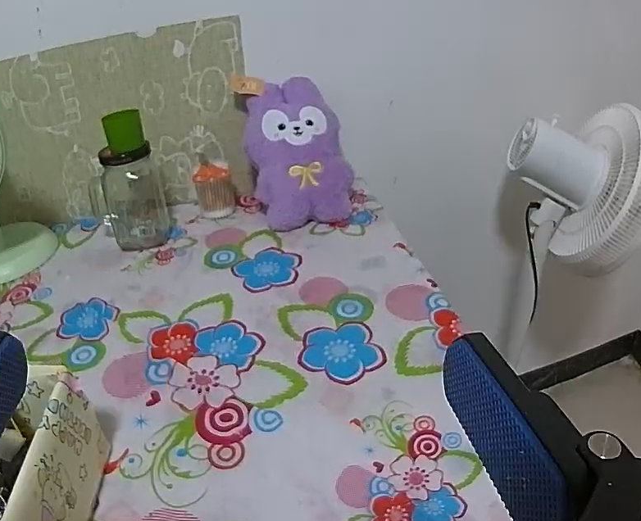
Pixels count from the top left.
Let me know the depth of point (x=142, y=496). Give it in mm.
=> 336 millimetres
distance from point (x=534, y=401) to point (x=582, y=382) in mm?
=> 1427 millimetres
Quick one: point (x=534, y=401) nearer the lens than point (x=7, y=83)?
=> Yes
What is the distance between the camera and point (x=80, y=253) in mm?
=> 662 millimetres
